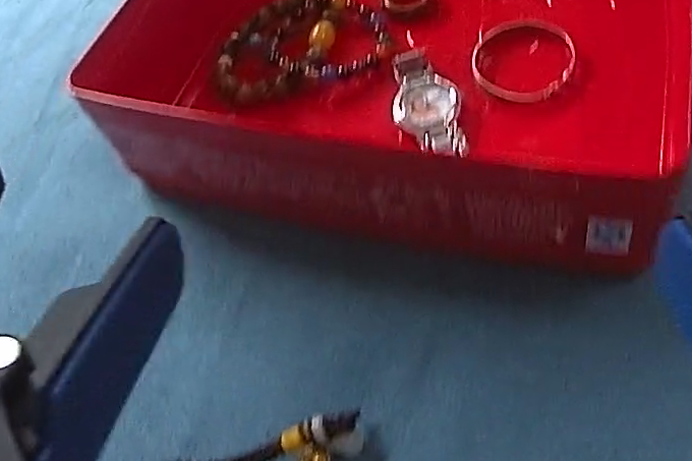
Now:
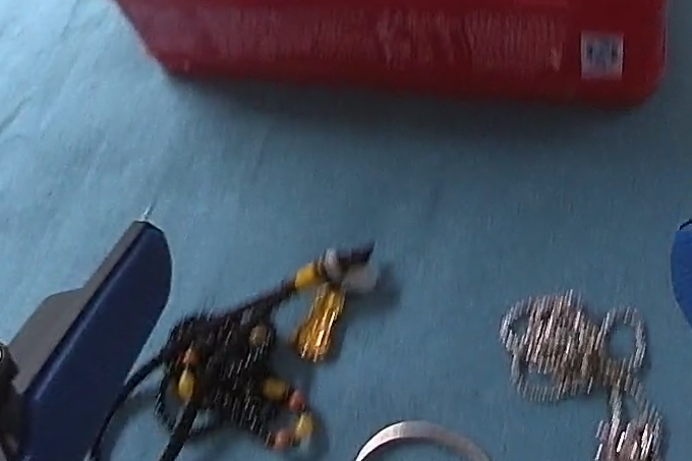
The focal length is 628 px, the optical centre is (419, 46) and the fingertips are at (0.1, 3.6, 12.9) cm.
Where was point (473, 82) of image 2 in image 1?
[471, 245]
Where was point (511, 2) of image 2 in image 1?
[517, 186]
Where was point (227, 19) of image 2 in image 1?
[209, 156]
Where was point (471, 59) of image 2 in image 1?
[470, 227]
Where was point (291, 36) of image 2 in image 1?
[278, 182]
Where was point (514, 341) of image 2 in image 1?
out of view
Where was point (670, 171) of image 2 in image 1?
[667, 347]
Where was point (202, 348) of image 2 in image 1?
out of view
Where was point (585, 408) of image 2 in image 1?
out of view
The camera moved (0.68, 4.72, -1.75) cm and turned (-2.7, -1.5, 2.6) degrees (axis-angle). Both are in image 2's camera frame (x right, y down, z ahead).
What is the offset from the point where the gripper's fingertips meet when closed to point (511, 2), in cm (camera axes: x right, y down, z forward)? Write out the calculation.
Same point in image 1: (517, 186)
Lens distortion: small
Without the rotation = (517, 186) rotated by (2.7, 1.5, -2.6) degrees = (538, 151)
Shift in y = 151 - 2 = 149 px
Pixels from centre = 151 - 46 = 105 px
Depth = (focal length * move down - pixels from centre * move ahead) / shift = (628 * 4.72 - 105 * (-1.75)) / 149 = (2964.16 - (-183.75)) / 149 = 3147.91 / 149 = 21.1 cm
Right of the camera = (x - centre x) * depth / focal length = (511 - 419) * 21.1 / 628 = 3.1 cm
Down from the camera = (y - centre y) * depth / focal length = (2 - 46) * 21.1 / 628 = -1.5 cm
From the fingertips = (right, down, depth) - fingertips = (3.1, -1.5, 21.1) - (0.1, 3.6, 12.9) = (3.0, -5.1, 8.2) cm
Between the fingers? no
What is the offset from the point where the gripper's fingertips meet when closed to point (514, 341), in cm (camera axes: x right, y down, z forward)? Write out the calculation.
Same point in image 1: out of view, so can't triangulate
Depth by eye ~ 18.4 cm
Right of the camera ~ 3.0 cm
Down from the camera ~ 9.5 cm
From the fingertips = (right, down, depth) - fingertips = (3.0, 9.5, 18.4) - (0.1, 3.6, 12.9) = (2.9, 5.9, 5.5) cm
Between the fingers? no
